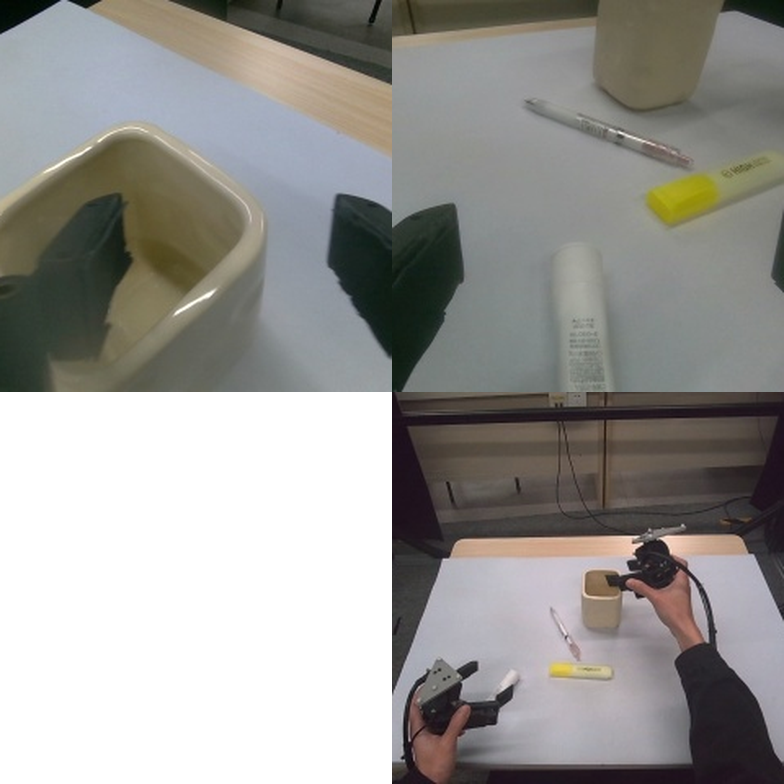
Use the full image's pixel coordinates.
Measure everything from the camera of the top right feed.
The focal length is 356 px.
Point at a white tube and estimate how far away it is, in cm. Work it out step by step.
Pixel: (580, 319)
Endpoints: (556, 320), (606, 316)
Size in the image = √((606 - 556)² + (320 - 316)²) = 50 px
True size ≈ 2.0 cm
Depth = focal length · true size / size in the image = 356 · 2.0 / 50 = 14.2 cm
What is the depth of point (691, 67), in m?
0.303
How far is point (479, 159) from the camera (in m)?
0.245
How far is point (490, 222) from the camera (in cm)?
20.3
